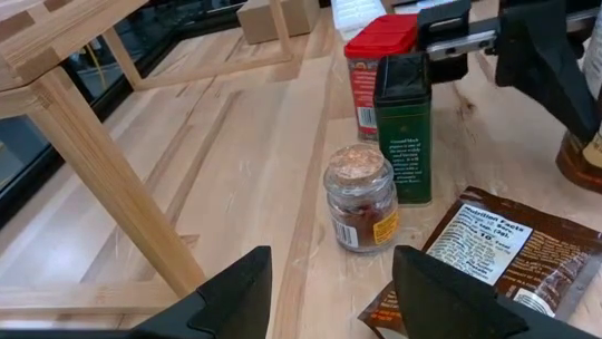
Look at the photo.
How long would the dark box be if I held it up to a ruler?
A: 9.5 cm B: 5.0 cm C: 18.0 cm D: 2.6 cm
A: 9.5 cm
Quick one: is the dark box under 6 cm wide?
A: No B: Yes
B: Yes
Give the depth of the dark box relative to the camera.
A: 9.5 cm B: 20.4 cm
B: 20.4 cm
